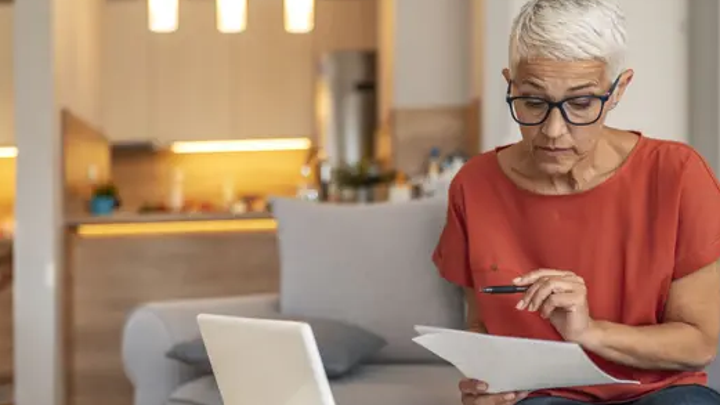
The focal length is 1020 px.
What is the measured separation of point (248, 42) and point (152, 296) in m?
2.70

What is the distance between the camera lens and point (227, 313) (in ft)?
9.18

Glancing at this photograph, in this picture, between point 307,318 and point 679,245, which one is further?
point 307,318

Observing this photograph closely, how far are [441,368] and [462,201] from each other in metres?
0.87

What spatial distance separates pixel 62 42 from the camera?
4.95m

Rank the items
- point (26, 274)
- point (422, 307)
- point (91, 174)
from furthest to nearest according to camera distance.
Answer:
1. point (91, 174)
2. point (26, 274)
3. point (422, 307)

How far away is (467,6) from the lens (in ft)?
17.4

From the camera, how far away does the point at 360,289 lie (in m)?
2.81

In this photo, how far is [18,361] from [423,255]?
2.62 meters

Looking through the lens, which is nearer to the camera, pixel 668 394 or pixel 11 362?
pixel 668 394

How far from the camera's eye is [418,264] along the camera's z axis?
277 cm

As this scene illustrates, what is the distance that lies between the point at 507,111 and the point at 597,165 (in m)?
2.92

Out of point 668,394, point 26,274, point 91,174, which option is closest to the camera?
point 668,394

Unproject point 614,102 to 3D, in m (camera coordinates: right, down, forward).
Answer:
(0.43, -0.17, 1.73)

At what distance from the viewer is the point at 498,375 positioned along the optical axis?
58.1 inches

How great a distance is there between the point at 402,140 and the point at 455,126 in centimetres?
28

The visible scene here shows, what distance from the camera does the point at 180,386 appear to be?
2682 millimetres

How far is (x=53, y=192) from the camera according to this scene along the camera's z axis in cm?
468

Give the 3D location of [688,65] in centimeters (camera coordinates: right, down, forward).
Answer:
(166, -69, 516)

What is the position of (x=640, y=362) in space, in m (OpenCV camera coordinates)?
(0.46, 0.26, 1.67)

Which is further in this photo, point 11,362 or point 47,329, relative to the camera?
point 11,362

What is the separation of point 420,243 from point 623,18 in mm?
1180

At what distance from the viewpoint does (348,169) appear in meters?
5.09
